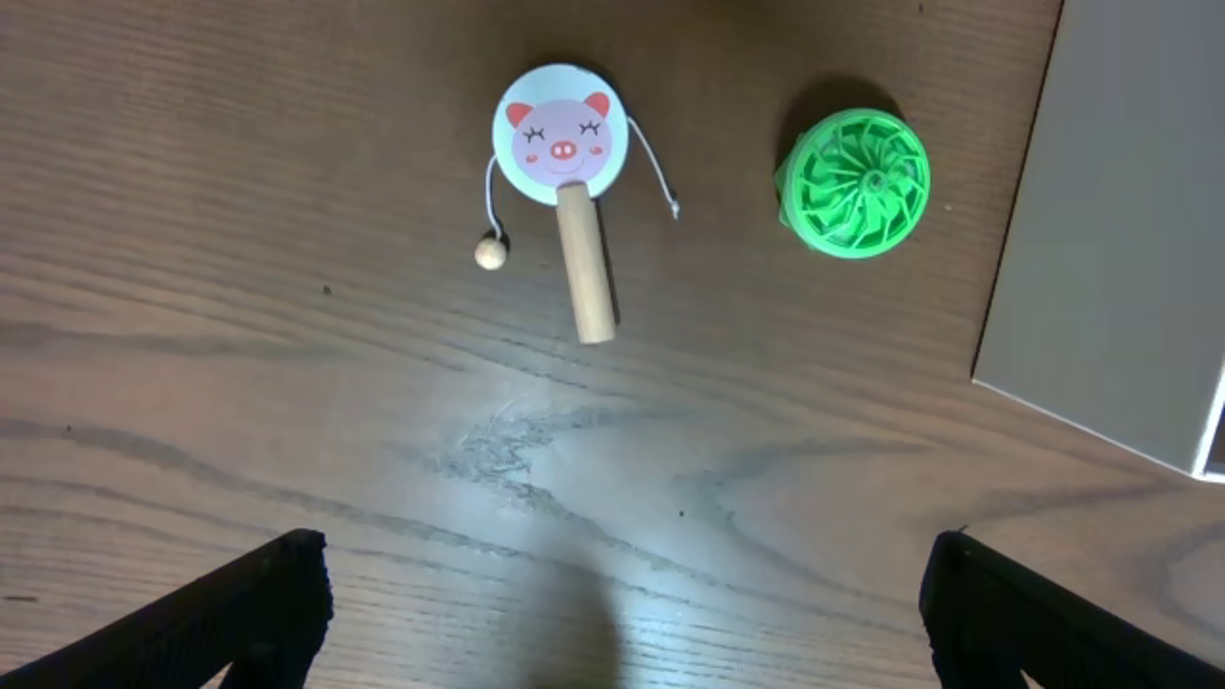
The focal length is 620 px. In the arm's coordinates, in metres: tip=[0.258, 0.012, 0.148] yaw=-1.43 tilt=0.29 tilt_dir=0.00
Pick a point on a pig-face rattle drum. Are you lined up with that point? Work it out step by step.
Pig-face rattle drum: pixel (561, 138)
Spot straight below the gripper: (598, 361)
Gap right in the image ≈ -0.014 m
Gap up in the image ≈ 0.086 m
Image right, in the arm's axes = (cos(yaw), sin(yaw)) = (cos(-1.43), sin(-1.43)) = (0.140, -0.990)
Image up, in the arm's axes = (-sin(yaw), cos(yaw)) = (0.990, 0.140)
Move = gap right · image right + gap up · image up = -0.014 · (0.140, -0.990) + 0.086 · (0.990, 0.140) = (0.083, 0.026) m
New position = tip + move = (0.258, 0.012) + (0.083, 0.026) = (0.341, 0.038) m
Length of the move = √(0.083² + 0.026²) = 0.087 m
Lined up (within 0.02 m)? 0.087 ≥ 0.02, so no
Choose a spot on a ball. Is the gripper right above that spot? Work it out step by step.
Ball: pixel (492, 253)
Spot straight below the gripper: (598, 361)
Gap right in the image ≈ -0.041 m
Gap up in the image ≈ 0.044 m
Image right, in the arm's axes = (cos(yaw), sin(yaw)) = (cos(-1.43), sin(-1.43)) = (0.140, -0.990)
Image up, in the arm's axes = (-sin(yaw), cos(yaw)) = (0.990, 0.140)
Move = gap right · image right + gap up · image up = -0.041 · (0.140, -0.990) + 0.044 · (0.990, 0.140) = (0.038, 0.047) m
New position = tip + move = (0.258, 0.012) + (0.038, 0.047) = (0.296, 0.059) m
Length of the move = √(0.038² + 0.047²) = 0.060 m
Lined up (within 0.02 m)? 0.060 ≥ 0.02, so no
